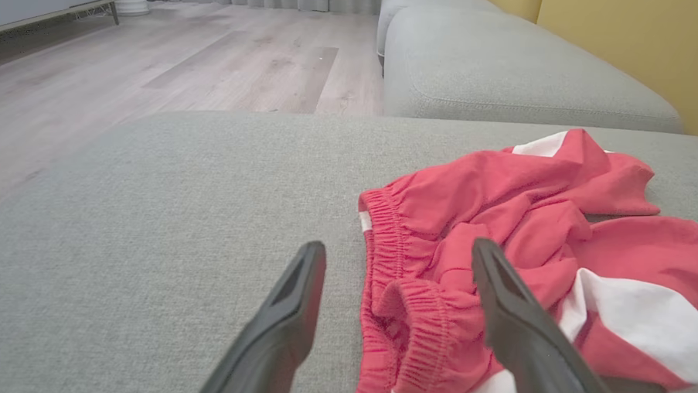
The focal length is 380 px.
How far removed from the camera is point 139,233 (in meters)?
0.283

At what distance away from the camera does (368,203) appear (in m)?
0.239

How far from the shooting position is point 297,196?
31.2cm

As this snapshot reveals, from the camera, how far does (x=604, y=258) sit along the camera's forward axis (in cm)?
23.5

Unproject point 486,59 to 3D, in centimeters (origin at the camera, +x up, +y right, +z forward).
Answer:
(29.4, 29.3, 78.9)

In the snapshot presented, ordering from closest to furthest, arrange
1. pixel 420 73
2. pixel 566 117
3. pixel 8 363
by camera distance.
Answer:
pixel 8 363, pixel 566 117, pixel 420 73

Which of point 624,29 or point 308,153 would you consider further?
point 624,29

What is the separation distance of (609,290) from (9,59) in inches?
107.83

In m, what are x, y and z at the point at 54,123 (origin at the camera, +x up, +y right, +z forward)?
(0.248, -1.003, 1.400)

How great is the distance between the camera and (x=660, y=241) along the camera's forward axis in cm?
23.4

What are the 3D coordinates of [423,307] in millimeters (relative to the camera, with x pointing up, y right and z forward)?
(-48, 32, 158)

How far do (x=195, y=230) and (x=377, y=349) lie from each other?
6.66 inches

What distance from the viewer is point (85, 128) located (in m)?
1.373

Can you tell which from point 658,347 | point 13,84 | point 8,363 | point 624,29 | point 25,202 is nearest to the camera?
point 658,347

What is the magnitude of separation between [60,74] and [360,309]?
218.3cm

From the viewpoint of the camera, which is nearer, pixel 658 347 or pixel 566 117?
pixel 658 347

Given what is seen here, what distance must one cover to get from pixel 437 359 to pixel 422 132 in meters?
0.315

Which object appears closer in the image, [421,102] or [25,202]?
[25,202]

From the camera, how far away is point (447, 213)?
0.233 m

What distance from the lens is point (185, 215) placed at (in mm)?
297

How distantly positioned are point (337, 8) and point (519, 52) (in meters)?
3.246

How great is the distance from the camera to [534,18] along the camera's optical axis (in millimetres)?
1587

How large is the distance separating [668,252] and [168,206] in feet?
1.170
